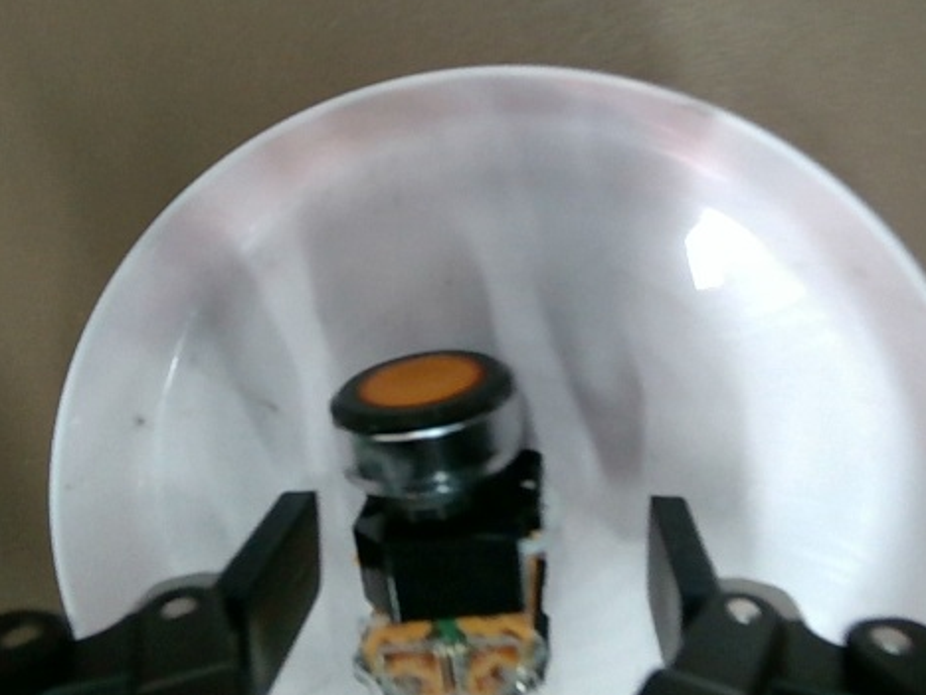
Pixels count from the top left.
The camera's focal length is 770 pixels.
Tell the distance of the fingers tips to the switch seen at x=434, y=430. Answer in centimeters. A rough figure will do. Don't use digits.
Answer:
Four centimetres.
